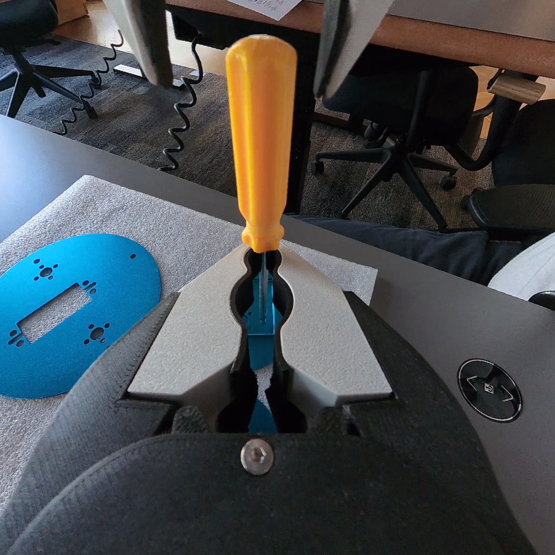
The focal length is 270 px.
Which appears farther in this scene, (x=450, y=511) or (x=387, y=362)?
(x=387, y=362)

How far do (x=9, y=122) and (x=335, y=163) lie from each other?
4.347 ft

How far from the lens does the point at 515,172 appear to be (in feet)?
2.39

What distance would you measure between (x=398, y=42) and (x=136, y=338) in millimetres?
463

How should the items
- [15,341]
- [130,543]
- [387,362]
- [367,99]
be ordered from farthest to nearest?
[367,99] → [15,341] → [387,362] → [130,543]

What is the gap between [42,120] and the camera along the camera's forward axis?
1480 mm

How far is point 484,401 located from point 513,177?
0.81 metres

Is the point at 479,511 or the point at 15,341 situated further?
the point at 15,341

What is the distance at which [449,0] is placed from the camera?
0.37 metres

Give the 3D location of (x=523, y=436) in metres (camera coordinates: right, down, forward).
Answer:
(0.133, 0.086, 0.161)

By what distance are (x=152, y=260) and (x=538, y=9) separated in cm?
58.3

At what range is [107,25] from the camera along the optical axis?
7.428 feet

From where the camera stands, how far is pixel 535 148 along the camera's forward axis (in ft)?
2.48

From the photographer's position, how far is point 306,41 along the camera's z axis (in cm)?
40.3

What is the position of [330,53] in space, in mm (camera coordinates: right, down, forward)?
(12, -55, 65)

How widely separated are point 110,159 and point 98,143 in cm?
149.8

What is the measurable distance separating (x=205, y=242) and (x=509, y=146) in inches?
38.14

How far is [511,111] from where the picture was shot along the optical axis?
0.71 metres

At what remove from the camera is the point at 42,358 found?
6.40 inches

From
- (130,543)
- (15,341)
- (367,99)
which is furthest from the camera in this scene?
(367,99)

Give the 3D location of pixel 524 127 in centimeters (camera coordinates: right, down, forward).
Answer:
(71.1, -44.1, 81.1)

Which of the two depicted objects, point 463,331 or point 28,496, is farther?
point 463,331

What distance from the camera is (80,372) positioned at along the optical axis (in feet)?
0.52
